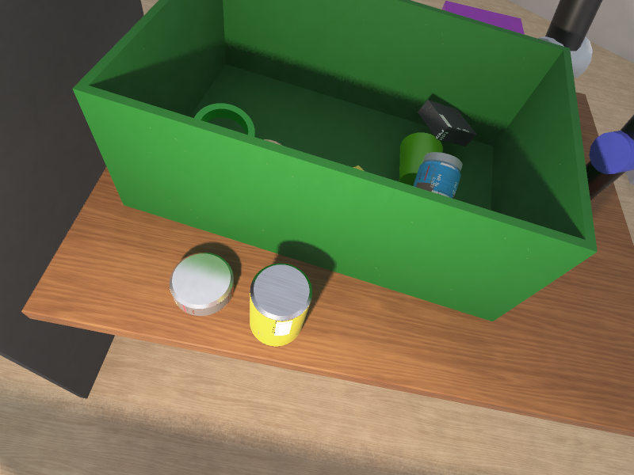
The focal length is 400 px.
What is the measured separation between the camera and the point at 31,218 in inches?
29.17

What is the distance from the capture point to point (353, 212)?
1.615ft

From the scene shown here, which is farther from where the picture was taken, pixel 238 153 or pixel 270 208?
pixel 270 208

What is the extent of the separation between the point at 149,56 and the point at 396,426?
3.777ft

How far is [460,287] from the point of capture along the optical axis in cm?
56.6

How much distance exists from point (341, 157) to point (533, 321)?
16.55 inches

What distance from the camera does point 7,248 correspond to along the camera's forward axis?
2.285 ft

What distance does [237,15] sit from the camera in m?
0.744

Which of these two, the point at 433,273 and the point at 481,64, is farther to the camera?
the point at 481,64

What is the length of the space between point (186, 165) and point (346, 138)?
0.363 meters

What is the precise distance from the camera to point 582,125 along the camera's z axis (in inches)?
35.95

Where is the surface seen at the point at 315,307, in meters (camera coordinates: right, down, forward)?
(-0.002, 0.102, 0.590)

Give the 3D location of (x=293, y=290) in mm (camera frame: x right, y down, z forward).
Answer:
(-28, 63, 479)

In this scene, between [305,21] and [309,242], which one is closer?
[309,242]

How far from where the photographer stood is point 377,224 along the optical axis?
499mm

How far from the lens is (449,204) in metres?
0.439

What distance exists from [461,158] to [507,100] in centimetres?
12.8
